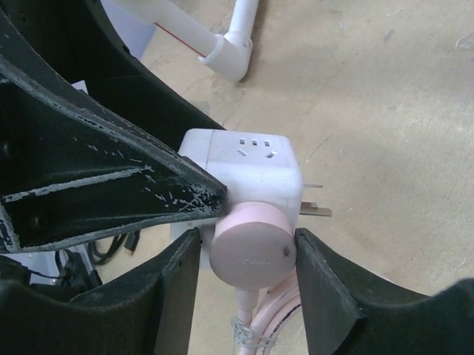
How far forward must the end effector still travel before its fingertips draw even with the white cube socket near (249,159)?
26 mm
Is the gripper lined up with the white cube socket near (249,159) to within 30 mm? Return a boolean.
true
